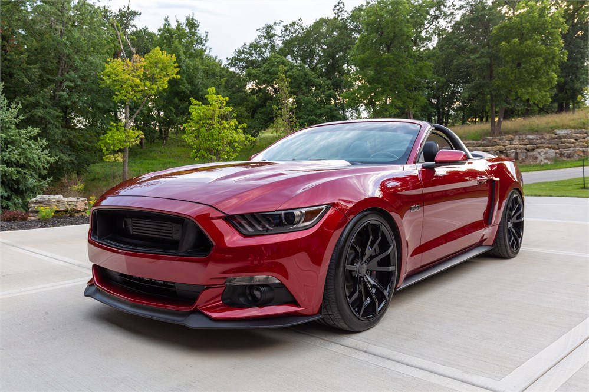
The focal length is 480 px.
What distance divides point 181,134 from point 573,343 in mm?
48219

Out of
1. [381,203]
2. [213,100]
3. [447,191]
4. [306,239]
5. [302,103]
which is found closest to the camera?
[306,239]

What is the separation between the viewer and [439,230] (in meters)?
3.71

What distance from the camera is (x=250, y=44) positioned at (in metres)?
51.8

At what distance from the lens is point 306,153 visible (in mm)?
4012

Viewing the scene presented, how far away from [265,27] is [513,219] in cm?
5136

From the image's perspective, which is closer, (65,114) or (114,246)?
(114,246)

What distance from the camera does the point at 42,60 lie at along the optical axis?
94.1ft

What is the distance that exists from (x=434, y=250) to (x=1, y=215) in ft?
31.8

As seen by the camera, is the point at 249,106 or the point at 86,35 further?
the point at 249,106

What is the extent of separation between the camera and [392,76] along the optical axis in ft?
115

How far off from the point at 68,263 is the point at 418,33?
43060 millimetres

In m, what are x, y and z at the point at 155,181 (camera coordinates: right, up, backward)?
(-0.90, 0.09, -3.12)

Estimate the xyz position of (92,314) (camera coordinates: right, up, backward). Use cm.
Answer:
(-141, -83, -335)

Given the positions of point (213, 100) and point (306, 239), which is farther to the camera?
point (213, 100)

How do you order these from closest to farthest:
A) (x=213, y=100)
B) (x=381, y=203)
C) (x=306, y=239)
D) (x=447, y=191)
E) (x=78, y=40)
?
(x=306, y=239), (x=381, y=203), (x=447, y=191), (x=213, y=100), (x=78, y=40)

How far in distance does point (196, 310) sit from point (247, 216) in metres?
0.57

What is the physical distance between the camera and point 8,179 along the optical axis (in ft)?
44.4

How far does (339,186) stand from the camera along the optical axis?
284 cm

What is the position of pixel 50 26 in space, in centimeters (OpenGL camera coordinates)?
(-1433, 998, -2820)

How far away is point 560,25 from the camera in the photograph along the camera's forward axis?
34281 mm

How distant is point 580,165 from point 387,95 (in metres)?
13.6

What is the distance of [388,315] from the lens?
334 cm
